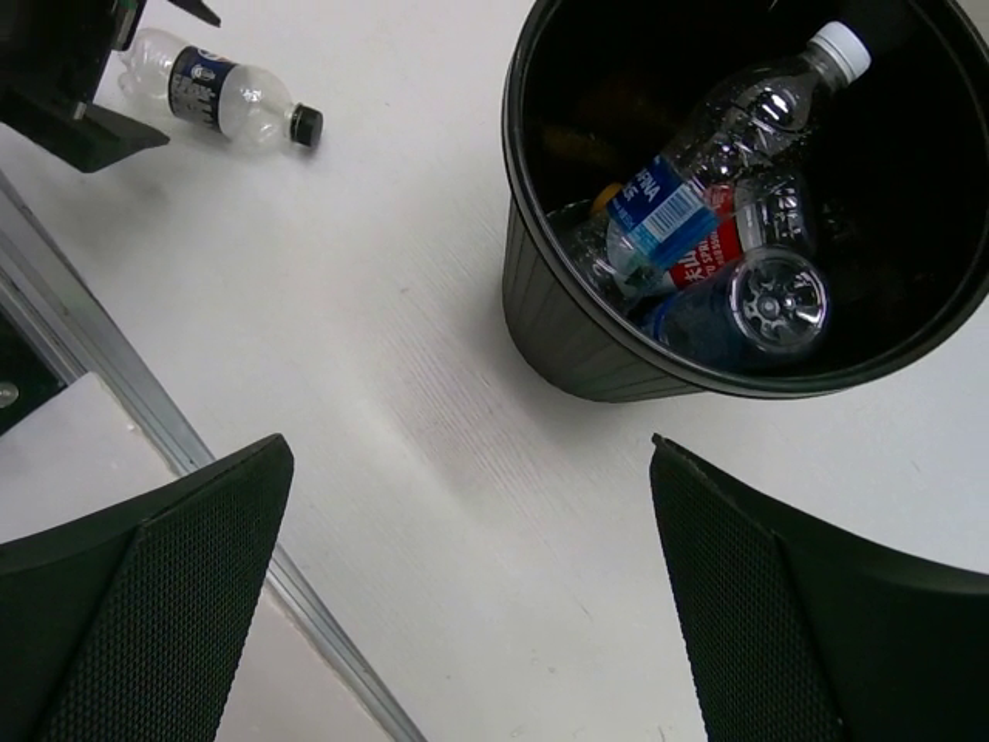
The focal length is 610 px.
- How far is the black bin at [612, 73] laterally from where the fingertips are?
[A] 7.0cm left
[B] 7.0cm right
- B
- How far ahead along the tool axis is the black bin at [612, 73] from the TCP?
[A] 6.3cm
[B] 26.1cm
[C] 53.0cm
[D] 12.8cm
- B
